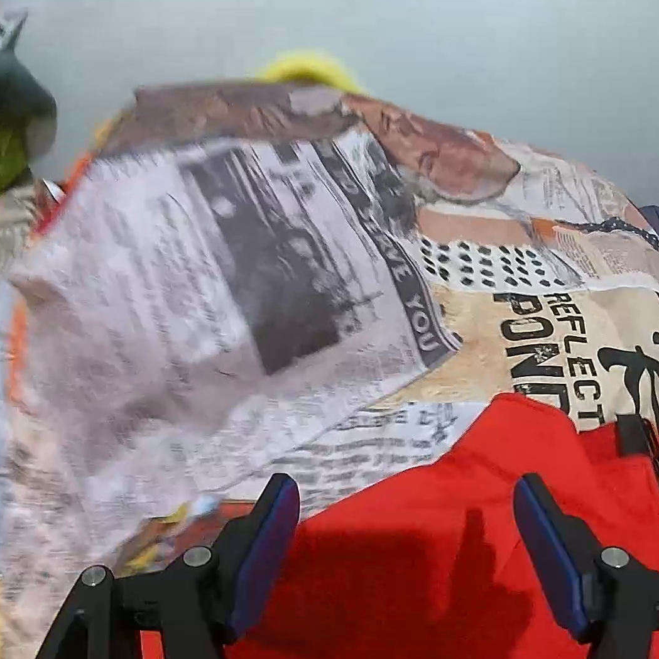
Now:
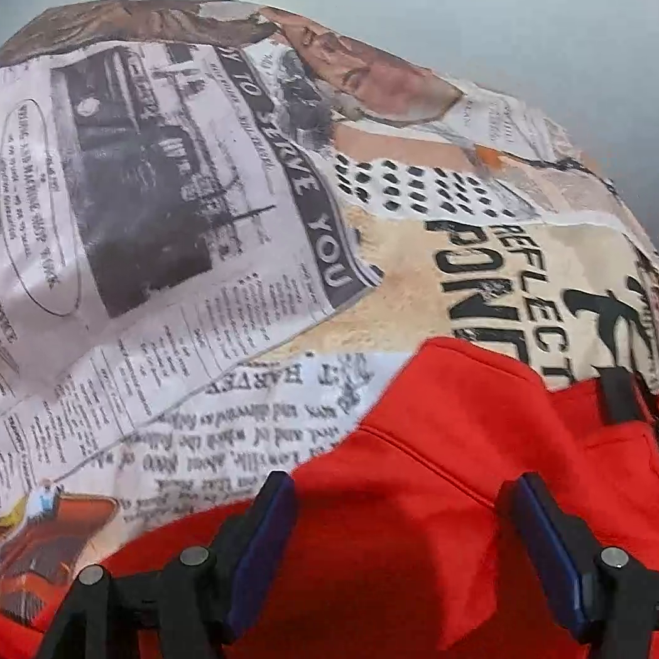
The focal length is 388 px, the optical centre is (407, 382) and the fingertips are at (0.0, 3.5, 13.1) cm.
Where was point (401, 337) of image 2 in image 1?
[477, 391]
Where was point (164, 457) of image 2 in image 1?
[308, 474]
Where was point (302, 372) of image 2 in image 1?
[407, 416]
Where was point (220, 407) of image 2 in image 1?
[348, 440]
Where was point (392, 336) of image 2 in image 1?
[471, 390]
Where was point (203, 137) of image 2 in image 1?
[323, 237]
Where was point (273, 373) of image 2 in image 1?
[386, 416]
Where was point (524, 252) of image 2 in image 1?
[569, 320]
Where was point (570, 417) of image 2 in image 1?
[592, 450]
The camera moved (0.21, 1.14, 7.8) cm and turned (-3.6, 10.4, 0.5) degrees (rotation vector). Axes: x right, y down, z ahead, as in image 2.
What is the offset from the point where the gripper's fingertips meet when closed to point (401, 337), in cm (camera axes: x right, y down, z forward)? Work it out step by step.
Match in image 1: (477, 391)
Lens distortion: small
Without the rotation = (477, 391) rotated by (3.6, -10.4, -0.5) degrees = (406, 366)
Shift in y = 366 - 337 = 29 px
Pixels from centre = 366 - 382 = -16 px
Depth = (focal length * move down - pixels from centre * move ahead) / shift = (388 * 1.14 - (-16) * 7.8) / 29 = (442.32 - (-124.8)) / 29 = 567.12 / 29 = 19.6 cm
Right of the camera = (x - centre x) * depth / focal length = (401 - 407) * 19.6 / 388 = -0.3 cm
Down from the camera = (y - centre y) * depth / focal length = (337 - 382) * 19.6 / 388 = -2.3 cm
From the fingertips = (right, down, depth) - fingertips = (-0.3, -2.3, 19.6) - (0.0, 3.5, 13.1) = (-0.3, -5.8, 6.5) cm
Between the fingers? no
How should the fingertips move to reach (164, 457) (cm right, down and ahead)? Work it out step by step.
Match in image 1: (308, 474)
Lens distortion: too large to triangulate
Depth ~ 13.7 cm
Right of the camera ~ -10.2 cm
Down from the camera ~ 3.2 cm
From the fingertips = (right, down, depth) - fingertips = (-10.2, 3.2, 13.7) - (0.0, 3.5, 13.1) = (-10.2, -0.3, 0.6) cm
Between the fingers? no
